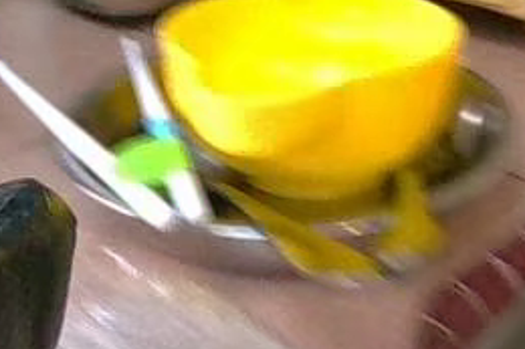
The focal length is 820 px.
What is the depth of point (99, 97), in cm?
30.9
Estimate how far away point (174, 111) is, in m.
0.276
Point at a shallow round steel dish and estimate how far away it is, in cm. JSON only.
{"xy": [459, 168], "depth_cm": 26.2}
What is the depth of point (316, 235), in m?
0.217
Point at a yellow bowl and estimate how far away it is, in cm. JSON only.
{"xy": [338, 113], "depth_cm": 24.5}
